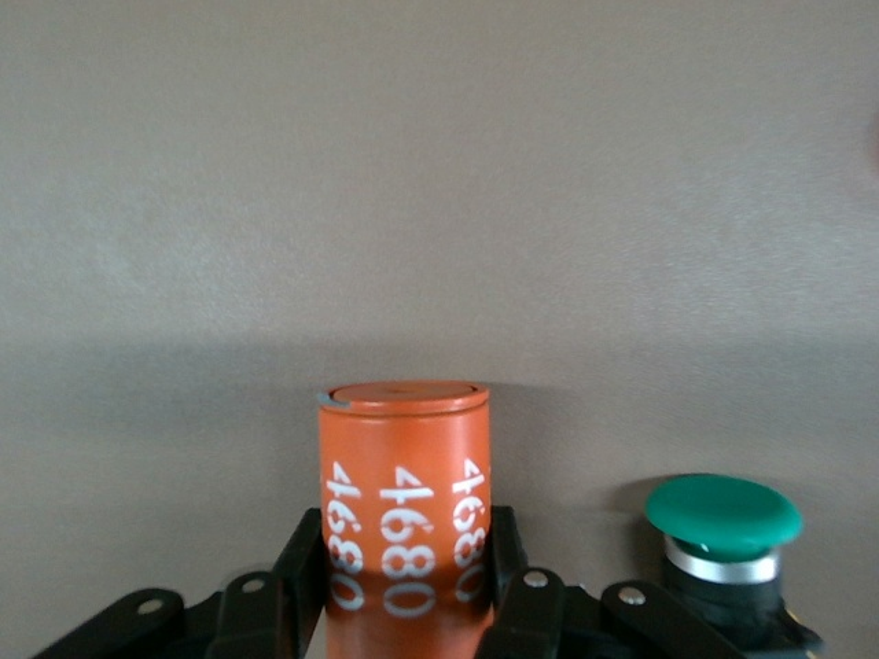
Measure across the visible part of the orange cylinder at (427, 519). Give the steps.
Physical size ≈ 4.3 cm
Endpoints: (323, 519), (489, 519)
Size in pixels = 489 − 323 = 166 px
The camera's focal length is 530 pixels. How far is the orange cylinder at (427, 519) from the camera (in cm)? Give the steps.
Distance = focal length × physical size / size in pixels = 530 × 4.3 / 166 = 13.7 cm
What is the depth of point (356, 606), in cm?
12.9
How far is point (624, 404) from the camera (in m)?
0.166
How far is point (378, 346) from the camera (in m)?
0.171
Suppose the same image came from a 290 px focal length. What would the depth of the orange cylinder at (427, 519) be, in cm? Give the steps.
Distance = focal length × physical size / size in pixels = 290 × 4.3 / 166 = 7.5 cm
